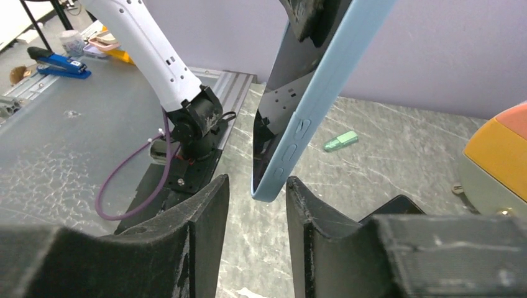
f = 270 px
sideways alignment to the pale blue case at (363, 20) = right by 1.3 inches
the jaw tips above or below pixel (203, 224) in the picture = above
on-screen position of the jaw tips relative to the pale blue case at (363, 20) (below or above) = below
